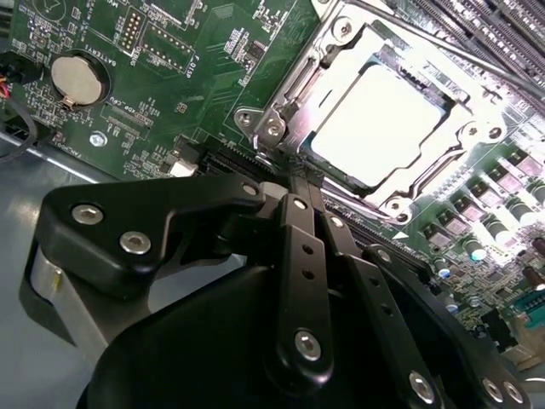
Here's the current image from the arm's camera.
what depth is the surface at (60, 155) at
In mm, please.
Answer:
About 159 mm.
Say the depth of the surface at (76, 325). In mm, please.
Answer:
About 68 mm.
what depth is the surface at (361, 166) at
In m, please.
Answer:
About 0.150 m.
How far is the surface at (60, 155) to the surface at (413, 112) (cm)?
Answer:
About 15.9 cm.
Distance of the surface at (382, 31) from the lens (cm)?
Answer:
About 12.3 cm.
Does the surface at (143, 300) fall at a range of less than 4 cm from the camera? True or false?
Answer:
False.
